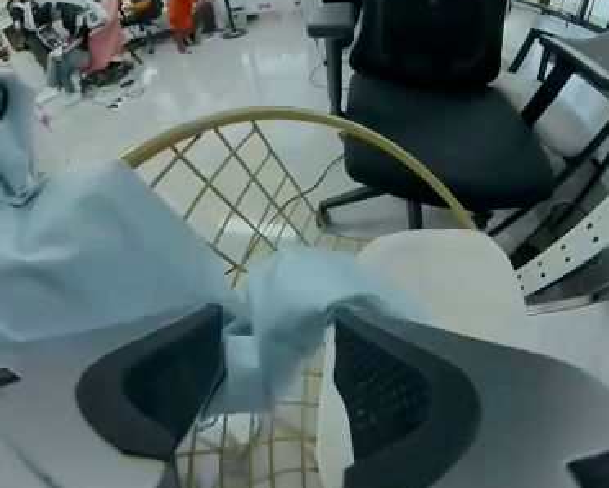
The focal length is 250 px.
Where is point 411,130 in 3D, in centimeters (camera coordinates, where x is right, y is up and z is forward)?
(25.1, 24.7, 50.6)

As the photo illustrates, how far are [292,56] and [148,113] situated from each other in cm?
121.0

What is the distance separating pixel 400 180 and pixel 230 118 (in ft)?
1.28

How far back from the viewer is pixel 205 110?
4.388ft

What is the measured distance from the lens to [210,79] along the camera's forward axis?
5.004 feet

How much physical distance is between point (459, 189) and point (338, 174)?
2.072ft

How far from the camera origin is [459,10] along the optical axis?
43.9cm

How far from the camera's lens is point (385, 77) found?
2.029ft

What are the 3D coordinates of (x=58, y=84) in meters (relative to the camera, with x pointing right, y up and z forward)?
(-2.506, 1.482, 1.436)

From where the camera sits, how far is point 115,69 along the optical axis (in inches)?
64.61

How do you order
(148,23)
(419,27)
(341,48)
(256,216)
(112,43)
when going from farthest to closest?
(148,23) → (112,43) → (256,216) → (419,27) → (341,48)

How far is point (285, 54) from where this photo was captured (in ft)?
5.28

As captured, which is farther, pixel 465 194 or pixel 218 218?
pixel 218 218

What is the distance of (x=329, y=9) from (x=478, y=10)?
1.599 ft

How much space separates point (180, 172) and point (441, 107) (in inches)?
44.80

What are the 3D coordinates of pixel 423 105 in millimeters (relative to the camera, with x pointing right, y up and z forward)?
(317, 338, 548)

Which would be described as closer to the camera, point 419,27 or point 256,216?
point 419,27

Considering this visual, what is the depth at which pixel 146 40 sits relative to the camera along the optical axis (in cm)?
203.0

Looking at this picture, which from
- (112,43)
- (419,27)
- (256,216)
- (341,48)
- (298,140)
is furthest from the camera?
(112,43)

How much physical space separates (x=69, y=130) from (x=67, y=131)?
0.93 inches

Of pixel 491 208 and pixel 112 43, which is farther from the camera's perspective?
pixel 112 43

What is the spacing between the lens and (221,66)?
161.3cm

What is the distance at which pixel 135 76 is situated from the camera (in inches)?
68.09
